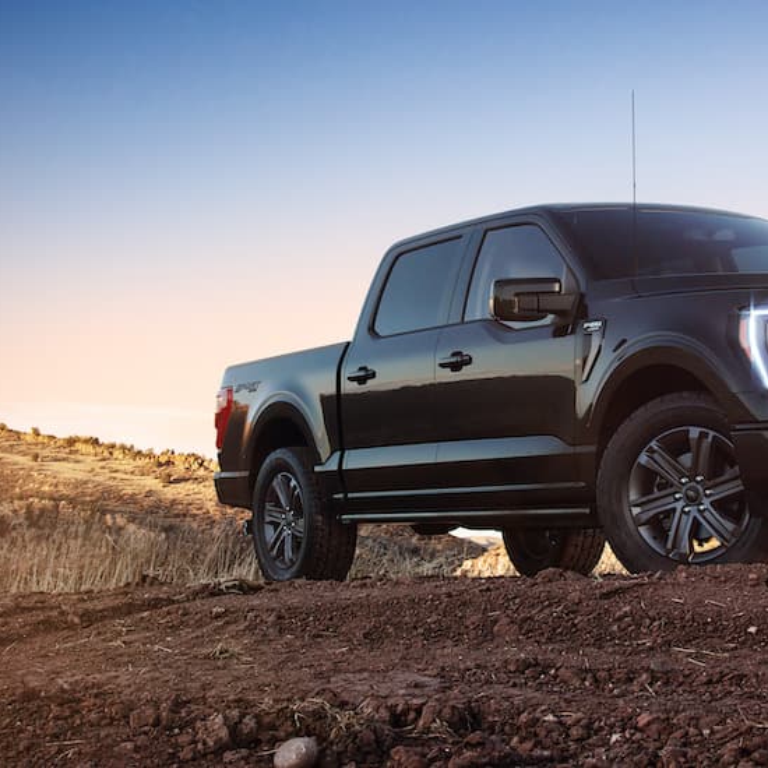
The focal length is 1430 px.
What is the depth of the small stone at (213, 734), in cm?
437.9
